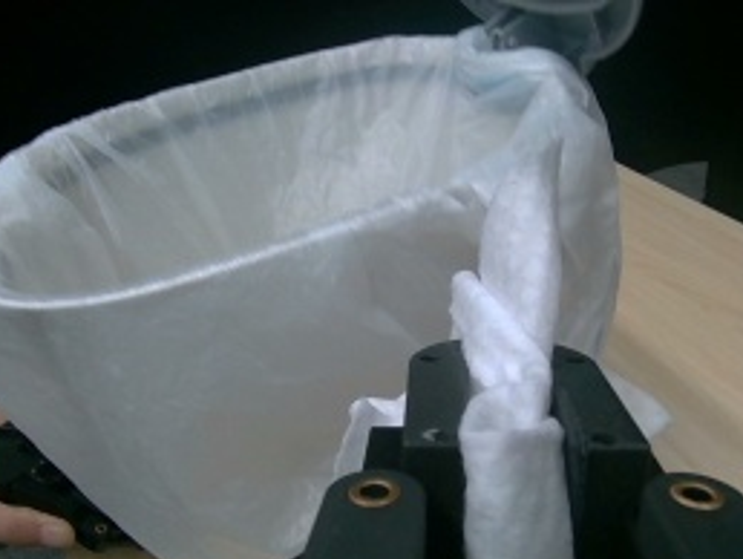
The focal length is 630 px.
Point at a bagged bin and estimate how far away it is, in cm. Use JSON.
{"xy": [234, 289], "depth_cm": 15.9}
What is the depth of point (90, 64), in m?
0.957
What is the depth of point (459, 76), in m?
0.261
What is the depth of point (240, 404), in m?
0.174
